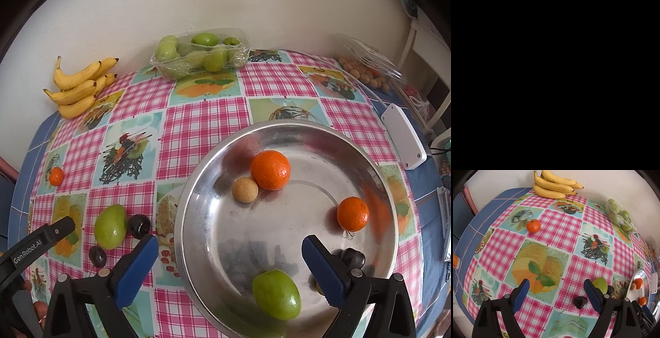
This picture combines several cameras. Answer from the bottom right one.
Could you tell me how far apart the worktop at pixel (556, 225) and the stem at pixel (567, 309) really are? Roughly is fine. 21 centimeters
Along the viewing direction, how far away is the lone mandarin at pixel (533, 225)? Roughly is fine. 17 centimeters
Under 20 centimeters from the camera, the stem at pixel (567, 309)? yes
